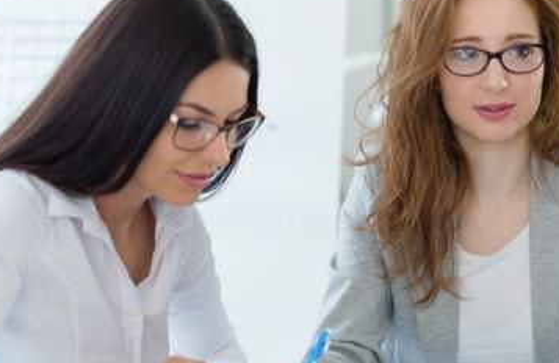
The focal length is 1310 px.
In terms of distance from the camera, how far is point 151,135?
1838mm

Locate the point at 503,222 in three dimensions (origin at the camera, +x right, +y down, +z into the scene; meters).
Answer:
(0.37, 0.07, 2.13)

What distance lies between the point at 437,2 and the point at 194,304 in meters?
0.62

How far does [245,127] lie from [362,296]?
0.32 metres

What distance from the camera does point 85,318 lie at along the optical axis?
1852 millimetres

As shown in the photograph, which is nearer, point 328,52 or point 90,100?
point 90,100

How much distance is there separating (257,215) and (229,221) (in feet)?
0.22

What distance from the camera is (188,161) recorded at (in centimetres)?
187

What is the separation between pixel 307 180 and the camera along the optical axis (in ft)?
10.1

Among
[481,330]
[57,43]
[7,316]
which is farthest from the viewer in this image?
[57,43]

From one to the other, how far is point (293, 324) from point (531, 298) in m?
1.07

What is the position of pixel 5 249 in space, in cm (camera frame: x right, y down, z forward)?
(-35, 9, 171)

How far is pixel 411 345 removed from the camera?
2.10 meters

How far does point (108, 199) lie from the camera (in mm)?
1956

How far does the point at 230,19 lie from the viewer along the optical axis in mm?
1934

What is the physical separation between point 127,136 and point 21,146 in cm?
15

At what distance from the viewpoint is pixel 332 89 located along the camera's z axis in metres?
3.10

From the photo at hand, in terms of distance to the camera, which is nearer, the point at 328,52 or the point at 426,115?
the point at 426,115

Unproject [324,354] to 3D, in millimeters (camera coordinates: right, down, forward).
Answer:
(66, 253, 1912)

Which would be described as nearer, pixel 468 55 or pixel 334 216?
pixel 468 55

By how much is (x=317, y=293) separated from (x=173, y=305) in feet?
3.04

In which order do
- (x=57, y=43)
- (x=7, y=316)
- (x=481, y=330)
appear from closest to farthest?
(x=7, y=316) → (x=481, y=330) → (x=57, y=43)

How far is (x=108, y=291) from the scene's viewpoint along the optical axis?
189cm
